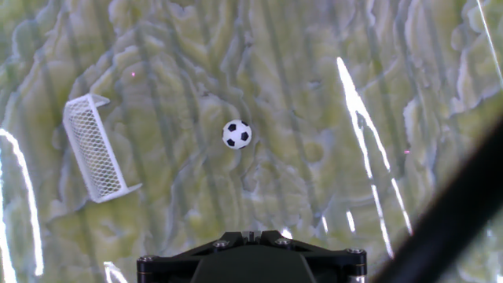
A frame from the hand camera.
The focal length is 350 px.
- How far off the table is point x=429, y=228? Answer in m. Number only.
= 0.000
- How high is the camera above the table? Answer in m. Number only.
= 0.444
